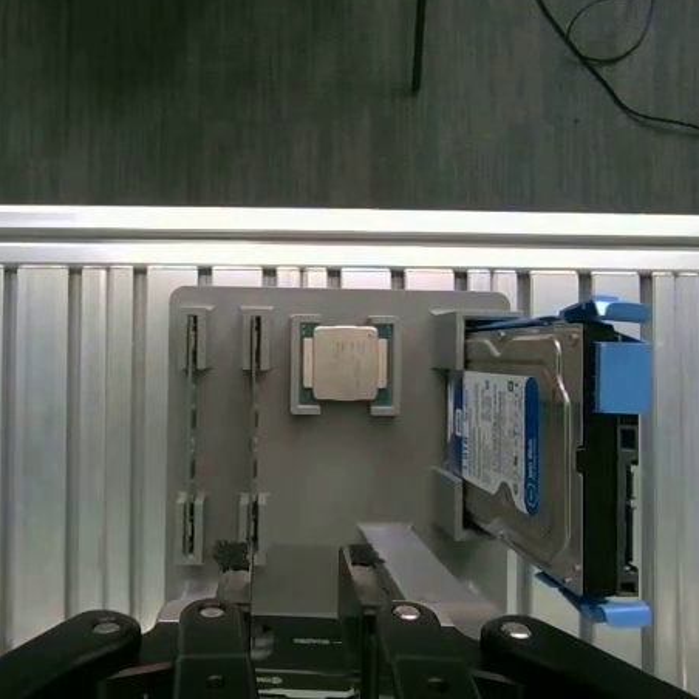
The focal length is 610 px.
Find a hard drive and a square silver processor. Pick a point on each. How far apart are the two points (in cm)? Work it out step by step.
Hard drive: at (543, 463), depth ≈ 24.7 cm
Square silver processor: at (345, 358), depth ≈ 35.6 cm
Gap across the image ≈ 7.8 cm
Depth gap = 35.6 - 24.7 = 10.9 cm
Total distance = √(gap across the image² + depth gap²) = √(7.8² + 10.9²) = 13.4 cm
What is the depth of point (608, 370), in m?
0.219
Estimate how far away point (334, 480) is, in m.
0.366
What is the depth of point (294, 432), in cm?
36.6
